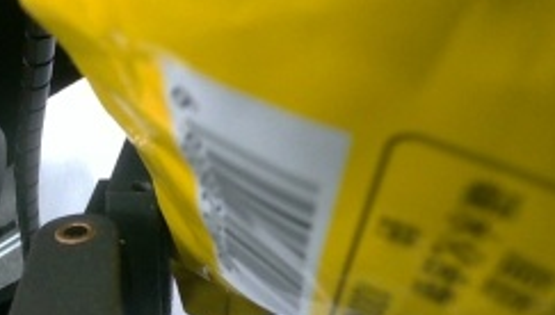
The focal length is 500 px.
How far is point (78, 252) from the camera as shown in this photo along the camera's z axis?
0.253 ft

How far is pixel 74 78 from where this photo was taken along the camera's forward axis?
1.234 ft

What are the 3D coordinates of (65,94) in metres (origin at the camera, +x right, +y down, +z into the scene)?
(-0.166, -0.049, 0.369)

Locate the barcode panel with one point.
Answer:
(254,206)

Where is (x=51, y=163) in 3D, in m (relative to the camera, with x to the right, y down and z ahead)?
(-0.157, 0.004, 0.329)

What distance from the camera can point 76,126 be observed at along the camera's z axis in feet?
1.127

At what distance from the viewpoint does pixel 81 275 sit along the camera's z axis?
0.073 meters

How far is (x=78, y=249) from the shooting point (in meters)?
0.078

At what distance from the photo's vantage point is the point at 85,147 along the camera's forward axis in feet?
1.076

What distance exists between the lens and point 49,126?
1.158ft

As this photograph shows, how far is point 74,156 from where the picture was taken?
32.6 cm
